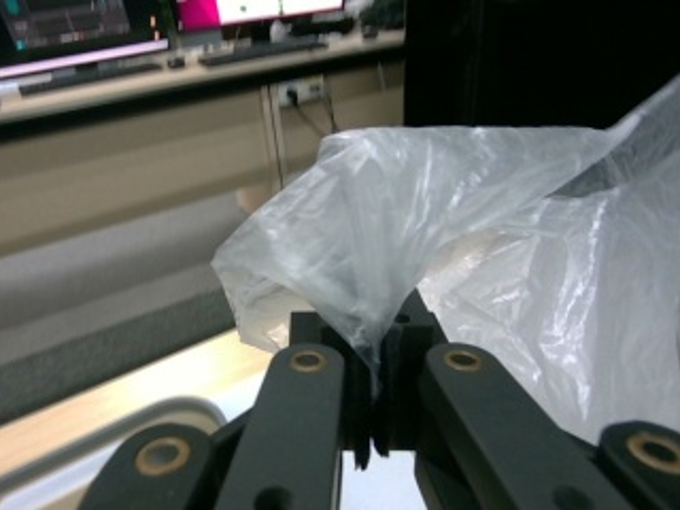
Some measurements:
(1) If I'm looking through this camera, how far away is the bag @ column 379, row 232? (Unit: centimeters) Roughly is fine.
Solution: 10 cm
(2) Estimate the real-world distance between the bag @ column 379, row 232 and the point at column 73, row 24. (Unit: centimeters) Roughly is fine.
Solution: 185 cm
(3) Work out how far the point at column 107, row 251 is from the point at column 1, row 183. (Unit: centimeters) Roughly is fine.
Solution: 82 cm
(4) Has the point at column 300, row 398 got more than 3 cm of space between it and the camera?
Solution: yes
(5) How far is the point at column 236, row 205 from the point at column 300, row 398? (Unit: centimeters) Roughly is fine.
Solution: 240 cm
(6) Depth check: which is nearer the camera, the point at column 107, row 251 or the point at column 202, row 92?
Solution: the point at column 202, row 92
(7) closest to cam between the point at column 1, row 183 and the point at column 73, row 24?
Solution: the point at column 1, row 183
